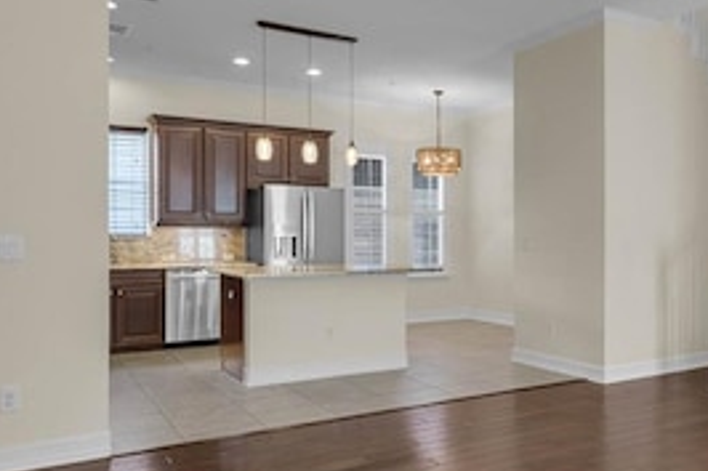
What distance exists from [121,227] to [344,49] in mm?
3308

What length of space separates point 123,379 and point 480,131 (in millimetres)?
5673

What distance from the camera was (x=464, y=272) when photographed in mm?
10246

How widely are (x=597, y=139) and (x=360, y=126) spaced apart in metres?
4.68

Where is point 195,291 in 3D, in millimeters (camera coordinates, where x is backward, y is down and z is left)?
(-8430, 601, 1575)

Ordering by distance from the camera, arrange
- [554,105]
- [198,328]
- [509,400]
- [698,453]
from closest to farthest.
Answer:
[698,453], [509,400], [554,105], [198,328]

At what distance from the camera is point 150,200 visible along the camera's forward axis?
8.77 meters

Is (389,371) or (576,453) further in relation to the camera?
(389,371)

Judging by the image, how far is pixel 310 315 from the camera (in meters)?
6.19

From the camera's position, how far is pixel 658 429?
405 centimetres

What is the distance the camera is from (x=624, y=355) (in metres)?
5.54

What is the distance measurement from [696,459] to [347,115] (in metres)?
7.11

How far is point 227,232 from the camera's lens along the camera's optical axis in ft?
30.5

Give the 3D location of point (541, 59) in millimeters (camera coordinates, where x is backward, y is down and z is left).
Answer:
(-6295, -1636, -1749)

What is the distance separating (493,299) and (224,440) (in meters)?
5.83

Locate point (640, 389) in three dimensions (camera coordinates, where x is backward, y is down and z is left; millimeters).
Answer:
(-5125, 1211, -2221)

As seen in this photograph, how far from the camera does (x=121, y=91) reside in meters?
8.83

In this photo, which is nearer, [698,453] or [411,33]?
[698,453]

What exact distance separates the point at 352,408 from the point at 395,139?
553cm

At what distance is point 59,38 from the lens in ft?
13.9

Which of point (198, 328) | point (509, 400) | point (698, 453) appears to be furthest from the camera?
point (198, 328)

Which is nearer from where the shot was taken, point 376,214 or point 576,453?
point 576,453

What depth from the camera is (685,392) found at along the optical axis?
194 inches
